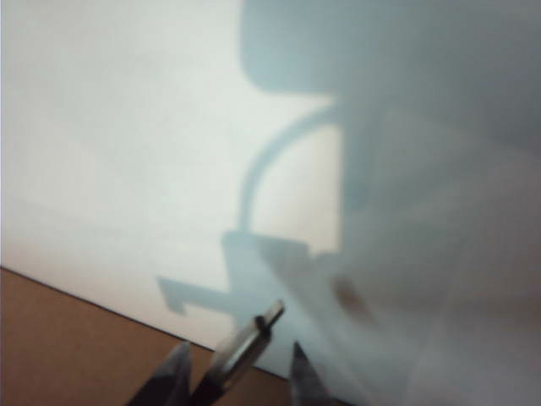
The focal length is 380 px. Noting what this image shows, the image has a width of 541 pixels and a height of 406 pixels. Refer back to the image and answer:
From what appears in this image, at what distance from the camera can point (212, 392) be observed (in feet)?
0.275

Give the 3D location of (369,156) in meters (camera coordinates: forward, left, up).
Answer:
(0.086, -0.021, 0.011)

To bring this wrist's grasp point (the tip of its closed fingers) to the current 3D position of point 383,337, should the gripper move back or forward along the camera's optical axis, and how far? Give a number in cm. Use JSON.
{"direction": "forward", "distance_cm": 2.1}

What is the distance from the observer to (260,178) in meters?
0.101

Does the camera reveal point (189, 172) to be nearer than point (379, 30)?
No

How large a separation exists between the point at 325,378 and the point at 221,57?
0.113 metres

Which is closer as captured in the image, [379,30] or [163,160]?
[379,30]

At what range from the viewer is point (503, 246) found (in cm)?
8.5

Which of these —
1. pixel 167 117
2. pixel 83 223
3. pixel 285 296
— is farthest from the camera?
pixel 83 223

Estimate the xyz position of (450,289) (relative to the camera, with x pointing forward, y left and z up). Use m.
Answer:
(0.097, -0.043, -0.021)

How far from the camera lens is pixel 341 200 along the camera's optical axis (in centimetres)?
9.5

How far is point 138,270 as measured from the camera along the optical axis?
149 mm

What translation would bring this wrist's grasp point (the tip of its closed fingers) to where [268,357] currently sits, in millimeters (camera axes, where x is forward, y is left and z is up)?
(52, -6, -20)

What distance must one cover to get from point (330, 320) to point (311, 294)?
0.038 feet

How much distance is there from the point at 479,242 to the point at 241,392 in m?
0.101

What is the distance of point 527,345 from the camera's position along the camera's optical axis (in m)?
0.097

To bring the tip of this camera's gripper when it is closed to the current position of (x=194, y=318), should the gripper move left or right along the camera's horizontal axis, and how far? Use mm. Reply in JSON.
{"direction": "left", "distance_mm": 24}

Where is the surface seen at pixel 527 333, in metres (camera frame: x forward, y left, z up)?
(0.095, -0.062, -0.032)

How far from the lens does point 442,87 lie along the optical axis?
7.3 cm

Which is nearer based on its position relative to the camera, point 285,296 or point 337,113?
point 337,113

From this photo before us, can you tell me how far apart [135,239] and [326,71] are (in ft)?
0.309

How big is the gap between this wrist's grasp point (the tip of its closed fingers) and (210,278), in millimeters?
43

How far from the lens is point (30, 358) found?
0.153 metres

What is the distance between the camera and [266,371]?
0.151m

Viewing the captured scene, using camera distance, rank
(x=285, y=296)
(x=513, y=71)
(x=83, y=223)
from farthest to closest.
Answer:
(x=83, y=223)
(x=285, y=296)
(x=513, y=71)

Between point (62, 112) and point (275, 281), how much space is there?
8.3 cm
